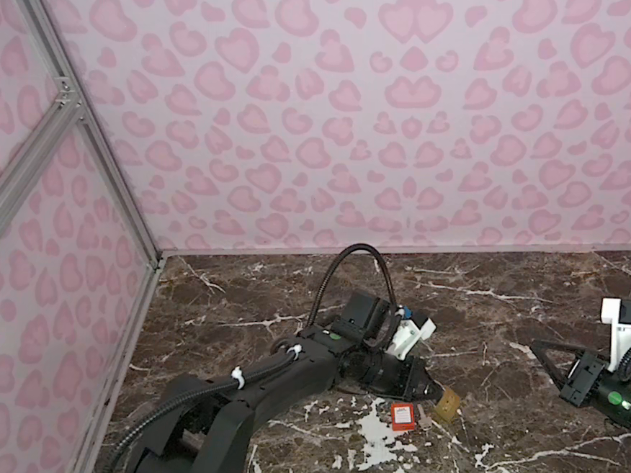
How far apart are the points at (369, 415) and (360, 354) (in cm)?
28.6
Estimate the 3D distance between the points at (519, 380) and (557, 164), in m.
0.448
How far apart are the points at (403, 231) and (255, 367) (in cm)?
71.3
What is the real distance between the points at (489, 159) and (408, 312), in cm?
42.7
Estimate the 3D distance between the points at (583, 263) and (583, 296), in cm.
10.2
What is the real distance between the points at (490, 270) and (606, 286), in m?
0.247
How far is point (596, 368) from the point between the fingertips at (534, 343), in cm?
10.8
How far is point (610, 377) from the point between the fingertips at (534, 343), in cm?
11.1
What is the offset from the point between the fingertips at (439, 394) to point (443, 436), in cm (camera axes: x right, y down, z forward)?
1.4, 8.8, 7.6
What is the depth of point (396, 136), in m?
1.052
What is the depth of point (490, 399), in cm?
98.7
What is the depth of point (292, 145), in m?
1.064
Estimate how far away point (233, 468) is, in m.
0.507
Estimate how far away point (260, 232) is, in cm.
123.5
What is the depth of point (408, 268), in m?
1.200
